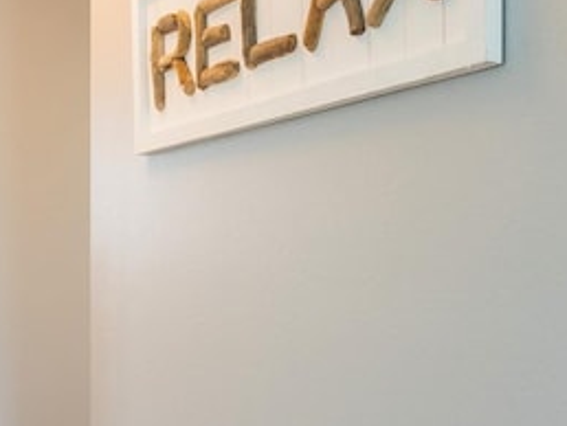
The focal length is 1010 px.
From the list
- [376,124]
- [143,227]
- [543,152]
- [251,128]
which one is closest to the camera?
[543,152]

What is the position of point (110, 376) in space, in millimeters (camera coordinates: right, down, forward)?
(-358, 340, 2050)

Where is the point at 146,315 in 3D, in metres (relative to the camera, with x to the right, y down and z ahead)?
(-0.27, 0.20, 1.92)

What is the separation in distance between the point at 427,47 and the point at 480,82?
8 centimetres

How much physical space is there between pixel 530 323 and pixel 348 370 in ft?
1.12

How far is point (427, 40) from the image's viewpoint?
120 cm

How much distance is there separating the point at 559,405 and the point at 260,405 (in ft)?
2.03

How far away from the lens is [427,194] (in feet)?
4.04

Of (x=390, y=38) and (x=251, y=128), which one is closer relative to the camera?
(x=390, y=38)

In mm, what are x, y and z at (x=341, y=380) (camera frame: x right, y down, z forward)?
(79, 230, 1373)

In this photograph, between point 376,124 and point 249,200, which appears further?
point 249,200

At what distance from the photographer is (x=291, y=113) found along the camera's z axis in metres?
1.46

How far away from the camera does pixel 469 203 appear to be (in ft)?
3.83

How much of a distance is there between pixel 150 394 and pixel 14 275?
1.43 metres

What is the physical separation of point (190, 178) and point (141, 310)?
1.02 feet

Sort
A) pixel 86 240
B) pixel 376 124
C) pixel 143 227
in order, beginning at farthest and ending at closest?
pixel 86 240
pixel 143 227
pixel 376 124

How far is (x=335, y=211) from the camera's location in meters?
1.40

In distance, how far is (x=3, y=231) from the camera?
10.4 feet

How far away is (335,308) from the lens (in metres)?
1.39

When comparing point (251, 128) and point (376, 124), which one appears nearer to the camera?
point (376, 124)

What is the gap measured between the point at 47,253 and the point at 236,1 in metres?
1.86

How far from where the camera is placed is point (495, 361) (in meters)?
1.12

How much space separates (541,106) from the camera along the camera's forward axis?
1079 millimetres
